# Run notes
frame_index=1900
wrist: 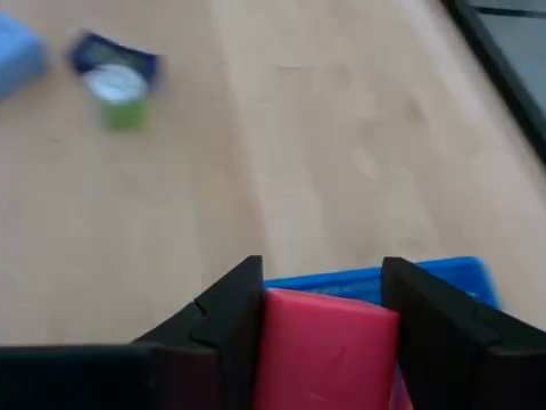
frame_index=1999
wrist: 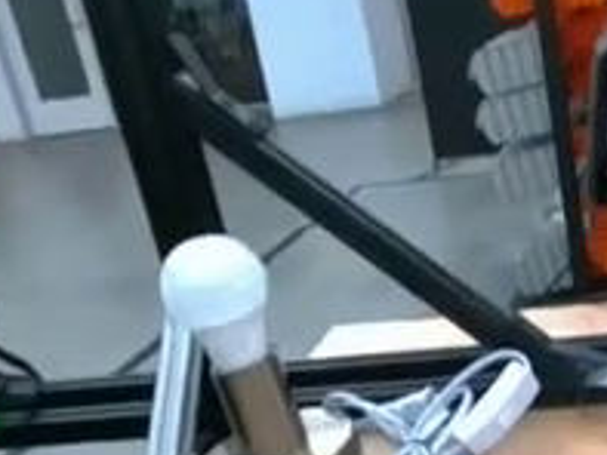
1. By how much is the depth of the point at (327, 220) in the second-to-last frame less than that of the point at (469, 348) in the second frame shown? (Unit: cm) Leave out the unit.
41
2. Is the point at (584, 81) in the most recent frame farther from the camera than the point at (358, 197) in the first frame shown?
yes
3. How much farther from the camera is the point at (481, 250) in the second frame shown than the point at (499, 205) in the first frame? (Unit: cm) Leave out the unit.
320
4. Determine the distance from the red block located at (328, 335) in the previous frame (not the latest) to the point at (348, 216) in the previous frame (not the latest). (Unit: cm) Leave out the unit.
21
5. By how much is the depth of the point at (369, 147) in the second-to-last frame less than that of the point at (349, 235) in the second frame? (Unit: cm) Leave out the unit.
32
